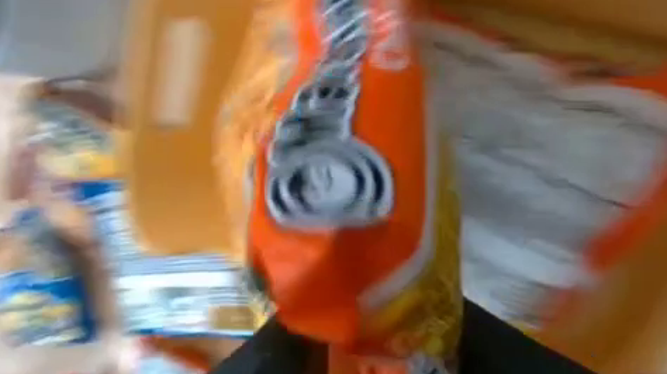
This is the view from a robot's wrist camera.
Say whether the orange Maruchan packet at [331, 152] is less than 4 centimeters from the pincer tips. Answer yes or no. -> No
